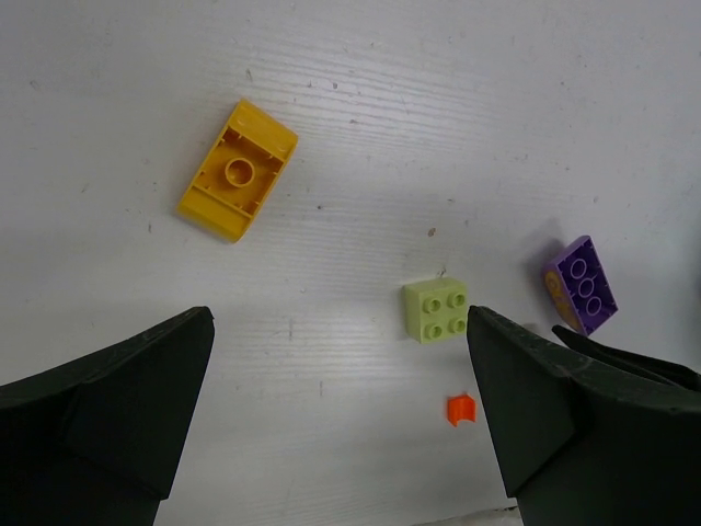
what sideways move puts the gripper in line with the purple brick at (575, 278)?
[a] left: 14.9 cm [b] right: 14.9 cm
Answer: b
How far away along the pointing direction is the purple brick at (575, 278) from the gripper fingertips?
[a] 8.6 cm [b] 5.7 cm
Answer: a
